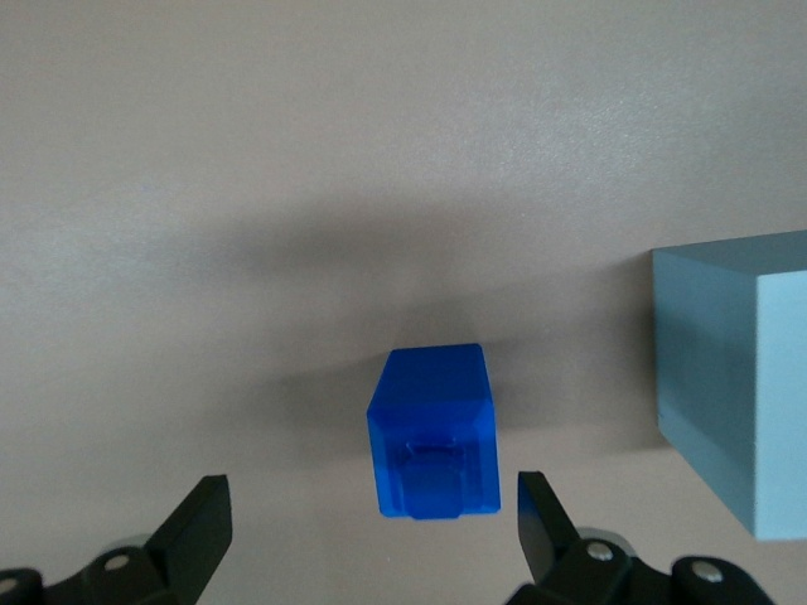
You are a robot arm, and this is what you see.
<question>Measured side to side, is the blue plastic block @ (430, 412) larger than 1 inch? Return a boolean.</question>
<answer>True</answer>
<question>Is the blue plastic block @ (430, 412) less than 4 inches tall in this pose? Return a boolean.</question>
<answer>True</answer>
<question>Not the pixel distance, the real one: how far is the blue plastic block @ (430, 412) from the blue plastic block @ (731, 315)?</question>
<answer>4.2 inches</answer>
